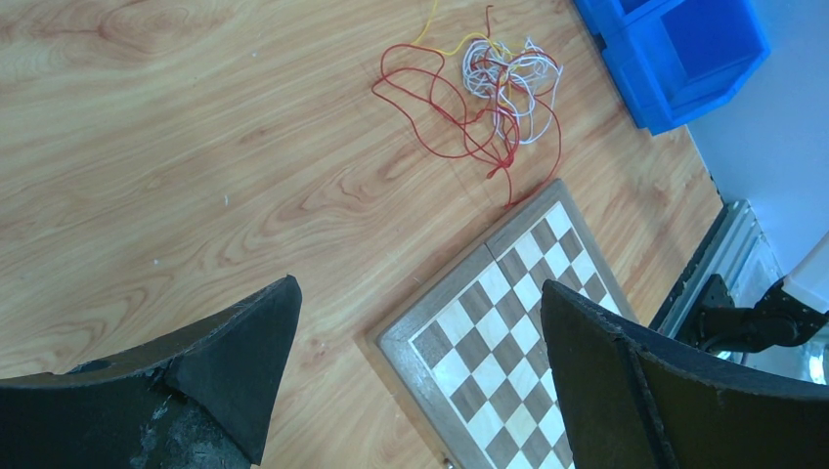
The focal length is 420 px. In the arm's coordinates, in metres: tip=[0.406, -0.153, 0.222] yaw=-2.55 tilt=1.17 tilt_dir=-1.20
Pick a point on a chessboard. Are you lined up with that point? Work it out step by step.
Chessboard: at (508, 352)
Going straight down, the gripper lands at: (290, 311)
Offset right in the picture: about 0.204 m
Offset up in the picture: about -0.032 m
Picture right, in the arm's axes = (cos(yaw), sin(yaw)) = (cos(-2.55), sin(-2.55)) = (-0.830, -0.558)
Picture up, in the arm's axes = (-sin(yaw), cos(yaw)) = (0.558, -0.830)
Move = offset right * picture right + offset up * picture up = 0.204 * (-0.830, -0.558) + (-0.032) * (0.558, -0.830) = (-0.187, -0.087) m
Goal = tip + move = (0.406, -0.153) + (-0.187, -0.087) = (0.219, -0.240) m
Length of the move = sqrt((-0.187)^2 + (-0.087)^2) = 0.206 m
Lined up (within 0.02 m)? 0.206 >= 0.02, so no
